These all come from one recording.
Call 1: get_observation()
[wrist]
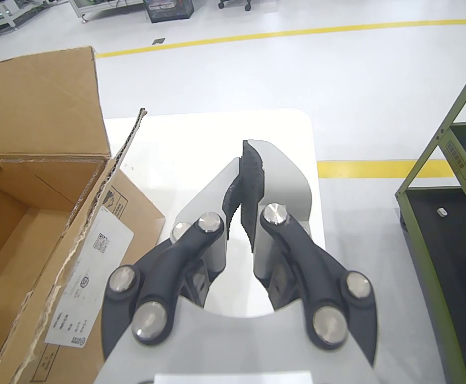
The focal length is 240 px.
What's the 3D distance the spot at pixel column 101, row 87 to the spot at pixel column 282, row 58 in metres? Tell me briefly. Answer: It comes to 1.48 metres.
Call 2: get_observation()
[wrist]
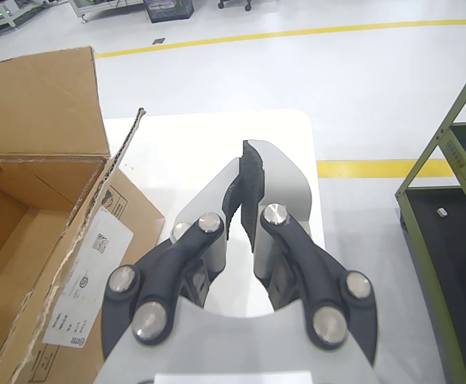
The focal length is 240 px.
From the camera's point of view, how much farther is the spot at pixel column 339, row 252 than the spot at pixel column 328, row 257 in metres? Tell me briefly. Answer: Roughly 0.83 metres.
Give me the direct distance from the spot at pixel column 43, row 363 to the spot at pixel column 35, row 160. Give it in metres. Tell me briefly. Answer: My estimate is 0.23 metres.
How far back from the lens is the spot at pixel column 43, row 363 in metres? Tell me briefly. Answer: Close to 0.23 metres.
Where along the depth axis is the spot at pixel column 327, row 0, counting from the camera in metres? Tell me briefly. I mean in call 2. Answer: The camera is 2.09 metres from the spot at pixel column 327, row 0.
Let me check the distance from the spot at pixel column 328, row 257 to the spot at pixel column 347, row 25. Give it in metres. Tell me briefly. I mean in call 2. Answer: Roughly 2.41 metres.
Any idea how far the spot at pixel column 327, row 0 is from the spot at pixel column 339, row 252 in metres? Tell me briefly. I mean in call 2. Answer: Somewhere around 2.51 metres.
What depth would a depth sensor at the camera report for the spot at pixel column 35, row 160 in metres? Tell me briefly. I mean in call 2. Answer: The spot at pixel column 35, row 160 sits about 0.31 metres away.
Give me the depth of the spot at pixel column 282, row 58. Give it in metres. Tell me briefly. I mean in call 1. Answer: Estimated at 1.68 metres.
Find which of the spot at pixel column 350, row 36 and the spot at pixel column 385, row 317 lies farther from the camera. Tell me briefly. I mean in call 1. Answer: The spot at pixel column 350, row 36 is the farther one.
